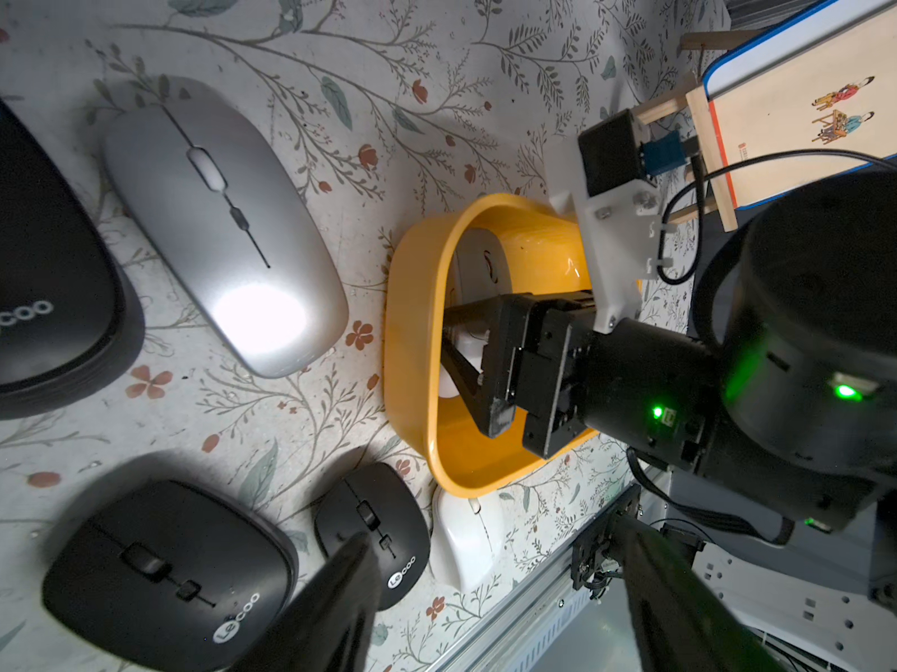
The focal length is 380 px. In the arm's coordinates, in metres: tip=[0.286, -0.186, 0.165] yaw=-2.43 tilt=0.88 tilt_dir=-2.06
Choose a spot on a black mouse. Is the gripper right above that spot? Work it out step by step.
Black mouse: at (370, 502)
Where the gripper would land: (278, 403)
Gap right in the picture ~ 0.036 m
Gap up in the picture ~ -0.063 m
Picture right, in the arm's axes = (cos(yaw), sin(yaw)) = (cos(-2.43), sin(-2.43)) = (-0.757, -0.653)
Picture up, in the arm's axes = (-sin(yaw), cos(yaw)) = (0.653, -0.757)
Move = gap right * picture right + gap up * picture up = 0.036 * (-0.757, -0.653) + (-0.063) * (0.653, -0.757) = (-0.068, 0.024) m
New position = tip + move = (0.286, -0.186) + (-0.068, 0.024) = (0.218, -0.162) m
Distance to move = sqrt((-0.068)**2 + 0.024**2) = 0.072 m
Lined up (within 0.02 m)? 0.072 >= 0.02, so no
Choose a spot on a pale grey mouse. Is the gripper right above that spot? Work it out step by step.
Pale grey mouse: at (198, 173)
Where the gripper would land: (278, 403)
Gap right in the picture ~ -0.026 m
Gap up in the picture ~ 0.097 m
Picture right, in the arm's axes = (cos(yaw), sin(yaw)) = (cos(-2.43), sin(-2.43)) = (-0.757, -0.653)
Picture up, in the arm's axes = (-sin(yaw), cos(yaw)) = (0.653, -0.757)
Move = gap right * picture right + gap up * picture up = -0.026 * (-0.757, -0.653) + 0.097 * (0.653, -0.757) = (0.083, -0.056) m
New position = tip + move = (0.286, -0.186) + (0.083, -0.056) = (0.369, -0.242) m
Distance to move = sqrt(0.083**2 + (-0.056)**2) = 0.100 m
Lined up (within 0.02 m)? 0.100 >= 0.02, so no
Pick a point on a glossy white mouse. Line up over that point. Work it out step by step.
Glossy white mouse: at (471, 530)
Where the gripper would land: (278, 403)
Gap right in the picture ~ 0.109 m
Gap up in the picture ~ -0.117 m
Picture right, in the arm's axes = (cos(yaw), sin(yaw)) = (cos(-2.43), sin(-2.43)) = (-0.757, -0.653)
Picture up, in the arm's axes = (-sin(yaw), cos(yaw)) = (0.653, -0.757)
Move = gap right * picture right + gap up * picture up = 0.109 * (-0.757, -0.653) + (-0.117) * (0.653, -0.757) = (-0.159, 0.017) m
New position = tip + move = (0.286, -0.186) + (-0.159, 0.017) = (0.127, -0.169) m
Distance to move = sqrt((-0.159)**2 + 0.017**2) = 0.160 m
Lined up to begin with (within 0.02 m)? 0.160 >= 0.02, so no
